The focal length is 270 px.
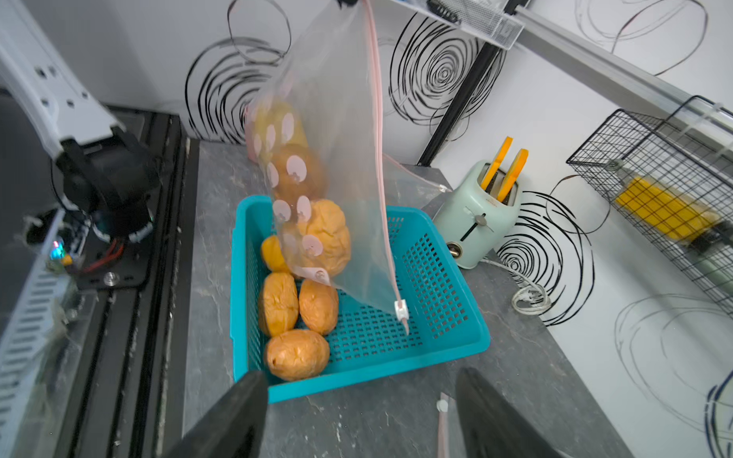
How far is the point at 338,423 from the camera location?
348 mm

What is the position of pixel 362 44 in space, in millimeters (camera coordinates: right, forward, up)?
(-3, 186, 121)

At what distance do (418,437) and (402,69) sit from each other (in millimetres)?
736

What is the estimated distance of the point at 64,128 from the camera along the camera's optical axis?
26.9 centimetres

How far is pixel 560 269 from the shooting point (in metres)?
0.608

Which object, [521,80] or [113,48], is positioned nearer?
[113,48]

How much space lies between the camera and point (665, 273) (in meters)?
0.468

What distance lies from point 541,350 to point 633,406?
0.155 meters

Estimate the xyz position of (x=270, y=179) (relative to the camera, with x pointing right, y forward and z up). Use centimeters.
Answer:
(-10.6, 29.0, 5.0)

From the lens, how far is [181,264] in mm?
403

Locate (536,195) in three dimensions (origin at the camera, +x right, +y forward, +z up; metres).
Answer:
(0.415, 0.656, 0.077)

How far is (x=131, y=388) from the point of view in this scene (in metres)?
0.298

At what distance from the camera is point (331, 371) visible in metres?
0.380

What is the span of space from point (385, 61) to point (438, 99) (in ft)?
0.698

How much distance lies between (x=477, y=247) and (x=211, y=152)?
602 millimetres

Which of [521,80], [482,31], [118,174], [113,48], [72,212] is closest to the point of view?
[118,174]

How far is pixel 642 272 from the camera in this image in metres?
0.492

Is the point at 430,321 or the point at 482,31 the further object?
the point at 482,31

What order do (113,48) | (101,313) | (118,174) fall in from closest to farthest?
(118,174)
(101,313)
(113,48)

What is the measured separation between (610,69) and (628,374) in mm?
529

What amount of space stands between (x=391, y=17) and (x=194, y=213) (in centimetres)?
57.2

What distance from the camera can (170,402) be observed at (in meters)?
0.303

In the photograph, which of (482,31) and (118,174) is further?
(482,31)
